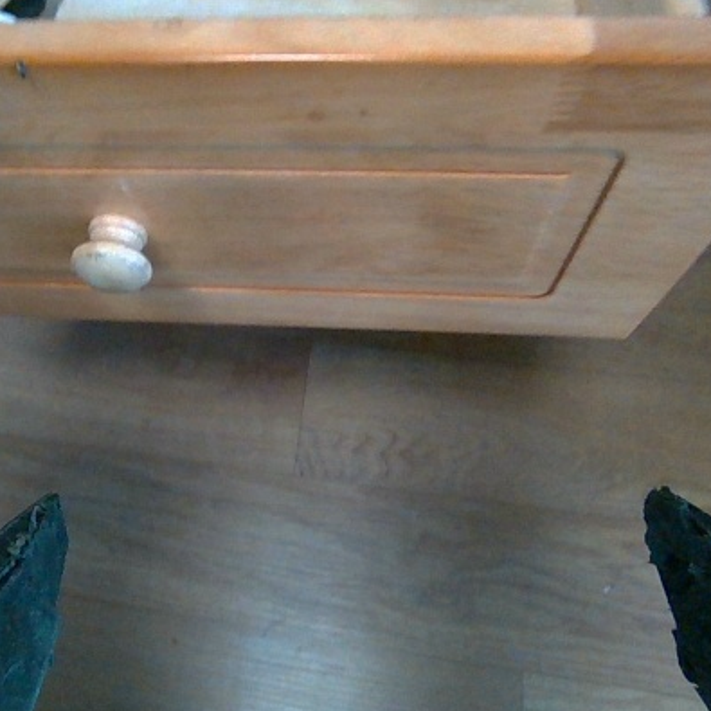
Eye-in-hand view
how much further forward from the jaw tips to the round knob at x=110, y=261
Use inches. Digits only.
5.0

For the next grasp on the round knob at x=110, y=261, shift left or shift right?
left

